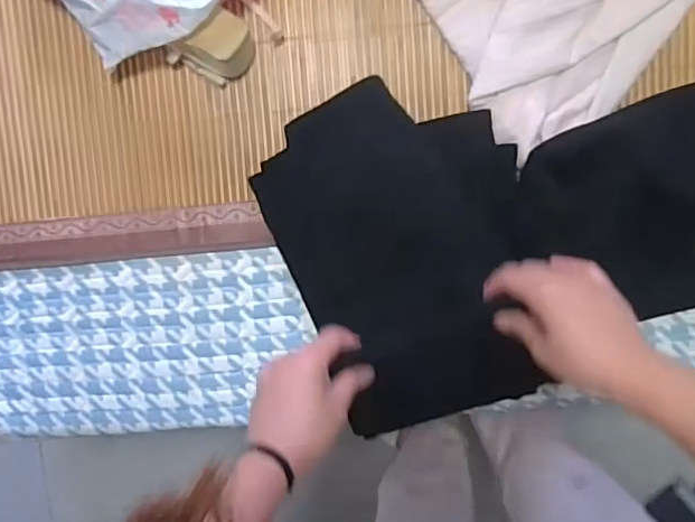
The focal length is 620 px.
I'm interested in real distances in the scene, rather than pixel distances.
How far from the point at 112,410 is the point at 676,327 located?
656 mm

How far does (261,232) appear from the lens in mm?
699

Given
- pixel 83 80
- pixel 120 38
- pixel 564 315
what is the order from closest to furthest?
pixel 564 315 → pixel 120 38 → pixel 83 80

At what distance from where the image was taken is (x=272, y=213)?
26.83 inches

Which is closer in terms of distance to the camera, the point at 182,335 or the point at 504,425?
the point at 182,335

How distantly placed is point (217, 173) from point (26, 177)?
0.233 m

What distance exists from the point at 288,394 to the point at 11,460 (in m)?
1.383

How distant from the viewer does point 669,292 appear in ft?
2.300

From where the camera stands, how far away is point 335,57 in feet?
2.249

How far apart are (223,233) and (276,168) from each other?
9.8 cm

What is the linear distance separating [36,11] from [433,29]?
0.443 meters

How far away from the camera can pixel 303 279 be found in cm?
69.3

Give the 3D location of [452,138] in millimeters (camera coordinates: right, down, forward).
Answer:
(111, -130, 663)

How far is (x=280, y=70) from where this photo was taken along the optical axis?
684mm

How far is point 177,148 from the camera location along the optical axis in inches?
27.72

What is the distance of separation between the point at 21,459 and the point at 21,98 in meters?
1.153

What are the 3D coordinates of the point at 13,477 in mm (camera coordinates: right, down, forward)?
(-828, 538, 1513)

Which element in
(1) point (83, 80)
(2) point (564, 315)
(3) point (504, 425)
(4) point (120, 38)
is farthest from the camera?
(3) point (504, 425)

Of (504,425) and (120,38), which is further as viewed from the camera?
(504,425)

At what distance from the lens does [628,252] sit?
69.6 centimetres

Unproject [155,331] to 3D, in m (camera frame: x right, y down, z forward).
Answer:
(-0.226, 0.082, 0.721)

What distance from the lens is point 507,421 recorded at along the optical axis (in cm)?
84.2
